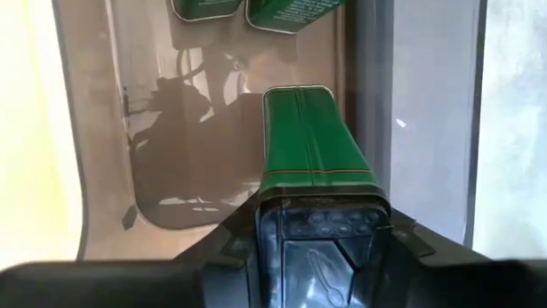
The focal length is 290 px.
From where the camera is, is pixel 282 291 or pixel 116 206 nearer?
pixel 282 291

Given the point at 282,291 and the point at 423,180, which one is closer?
the point at 282,291

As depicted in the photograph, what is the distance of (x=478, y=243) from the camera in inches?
9.05

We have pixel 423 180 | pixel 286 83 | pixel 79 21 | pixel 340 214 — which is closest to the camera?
pixel 340 214

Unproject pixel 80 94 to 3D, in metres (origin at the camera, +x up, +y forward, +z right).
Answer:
(0.028, 0.134, -0.090)

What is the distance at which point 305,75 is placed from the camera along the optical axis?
166 millimetres

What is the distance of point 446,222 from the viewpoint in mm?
215

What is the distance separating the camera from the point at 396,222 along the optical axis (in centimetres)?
7.4

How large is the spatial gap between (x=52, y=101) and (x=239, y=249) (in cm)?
12.5

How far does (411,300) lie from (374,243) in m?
0.016

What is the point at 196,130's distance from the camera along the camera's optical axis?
153 mm

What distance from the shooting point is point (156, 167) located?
0.150 metres

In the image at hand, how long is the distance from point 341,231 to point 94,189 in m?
0.126

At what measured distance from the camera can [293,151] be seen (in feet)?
0.294

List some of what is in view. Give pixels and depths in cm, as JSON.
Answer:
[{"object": "green tin", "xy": [314, 141], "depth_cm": 9.4}]

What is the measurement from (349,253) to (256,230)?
0.083 ft

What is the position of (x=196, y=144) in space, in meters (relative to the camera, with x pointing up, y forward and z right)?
(0.005, 0.154, -0.041)

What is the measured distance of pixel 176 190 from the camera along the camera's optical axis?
15.5 centimetres
